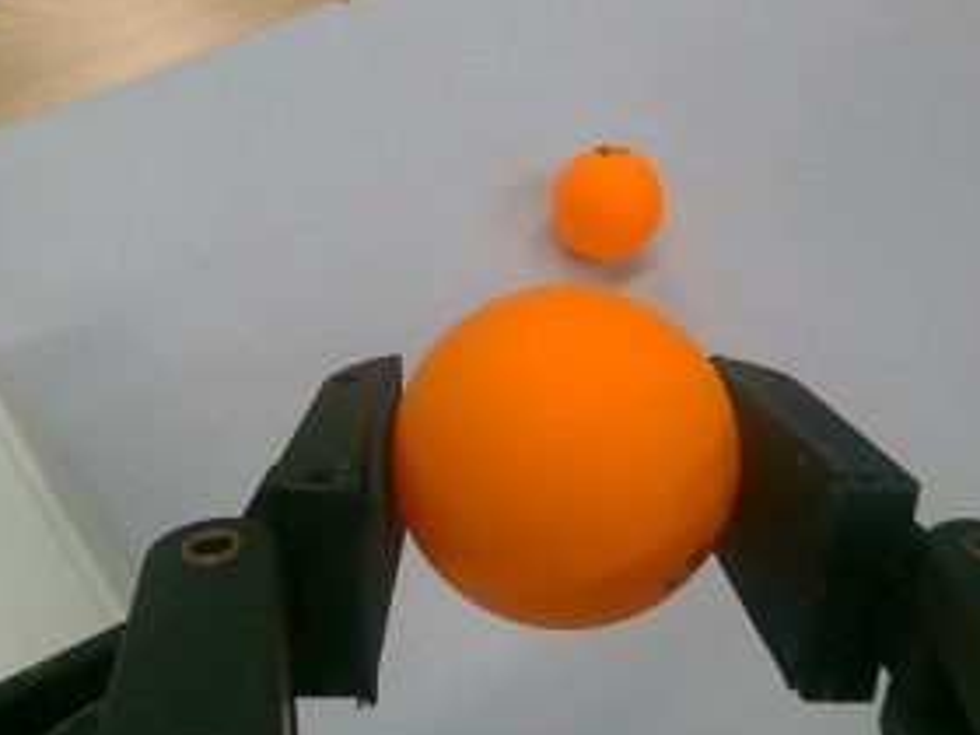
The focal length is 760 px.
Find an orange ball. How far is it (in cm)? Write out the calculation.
Location: (607, 190)
Edges: (566, 244), (647, 162)
Apparent size = sqrt((647 - 566)^2 + (244 - 162)^2) = 115 px
Physical size ≈ 3.9 cm
Depth = focal length * physical size / apparent size = 760 * 3.9 / 115 = 25.8 cm
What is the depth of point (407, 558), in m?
0.230
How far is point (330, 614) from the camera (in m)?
0.076
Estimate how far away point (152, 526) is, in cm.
22.6
